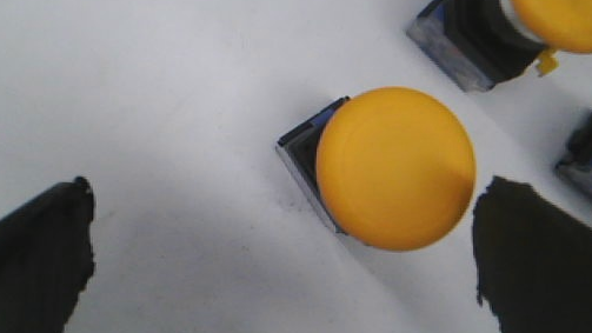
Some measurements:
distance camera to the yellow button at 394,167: 13.5 cm
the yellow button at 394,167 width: 3.8 cm
